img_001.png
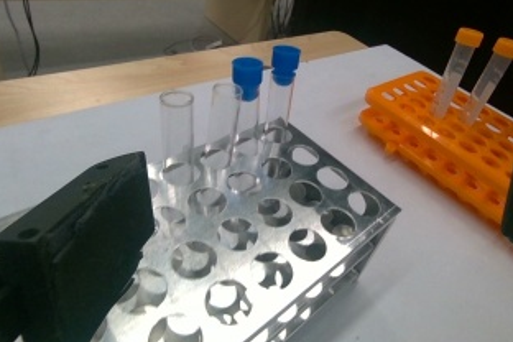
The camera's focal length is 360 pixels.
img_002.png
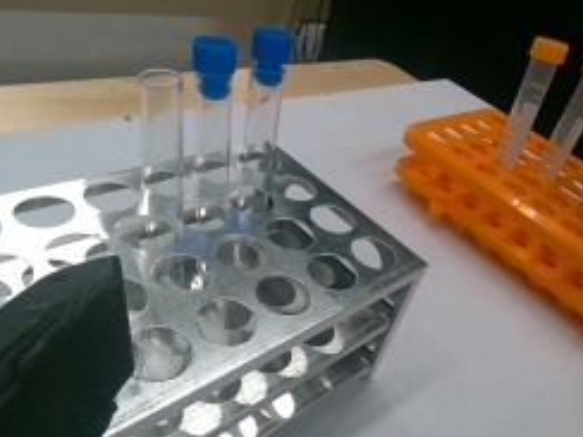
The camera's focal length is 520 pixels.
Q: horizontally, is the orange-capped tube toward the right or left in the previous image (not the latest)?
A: right
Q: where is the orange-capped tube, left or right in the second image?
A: right
